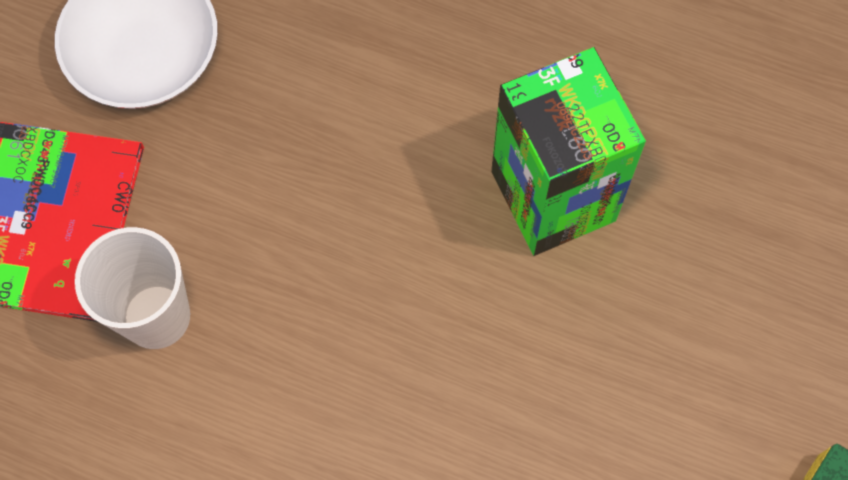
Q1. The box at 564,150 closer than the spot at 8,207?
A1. yes

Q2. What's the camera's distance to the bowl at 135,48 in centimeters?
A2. 94.2 cm

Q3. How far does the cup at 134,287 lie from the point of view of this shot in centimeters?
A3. 86.9 cm

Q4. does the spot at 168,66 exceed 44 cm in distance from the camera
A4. yes

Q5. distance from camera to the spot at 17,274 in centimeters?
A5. 87.8 cm

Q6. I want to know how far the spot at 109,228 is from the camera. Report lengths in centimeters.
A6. 88.8 cm

